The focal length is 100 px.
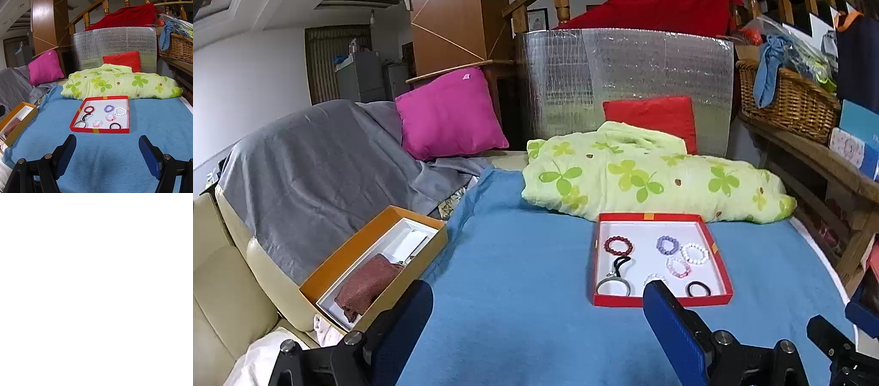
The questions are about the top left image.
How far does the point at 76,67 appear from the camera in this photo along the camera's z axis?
1.293 m

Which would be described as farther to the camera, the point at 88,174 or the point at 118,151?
the point at 118,151

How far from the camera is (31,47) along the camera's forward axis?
3486mm

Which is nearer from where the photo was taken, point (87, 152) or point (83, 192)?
point (83, 192)

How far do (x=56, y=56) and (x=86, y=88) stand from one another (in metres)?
0.624

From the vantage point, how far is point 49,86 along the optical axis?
92.9cm

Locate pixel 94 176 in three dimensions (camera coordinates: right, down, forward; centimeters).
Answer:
(-1.2, 25.0, 25.1)

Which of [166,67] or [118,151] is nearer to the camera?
[118,151]

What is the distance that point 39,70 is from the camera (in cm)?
90.7

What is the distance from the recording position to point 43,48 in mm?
1037

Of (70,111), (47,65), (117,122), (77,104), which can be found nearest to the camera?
(117,122)

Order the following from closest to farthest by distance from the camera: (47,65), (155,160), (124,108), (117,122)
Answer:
(155,160)
(117,122)
(124,108)
(47,65)

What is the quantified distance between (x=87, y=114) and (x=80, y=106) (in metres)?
0.074

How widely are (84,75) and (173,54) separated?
0.722 meters

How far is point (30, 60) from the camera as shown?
139.33 inches

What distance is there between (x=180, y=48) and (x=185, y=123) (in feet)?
1.847

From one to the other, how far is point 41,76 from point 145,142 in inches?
41.35

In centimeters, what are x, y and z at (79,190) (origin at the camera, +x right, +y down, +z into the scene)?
(-6.4, 28.6, 21.3)

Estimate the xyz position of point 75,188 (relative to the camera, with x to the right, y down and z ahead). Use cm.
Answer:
(-7.8, 28.4, 22.0)

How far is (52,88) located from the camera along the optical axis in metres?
0.871

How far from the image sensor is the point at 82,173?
266 millimetres

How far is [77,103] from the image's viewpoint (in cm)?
68.2

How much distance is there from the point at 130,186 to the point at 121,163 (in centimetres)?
8.8
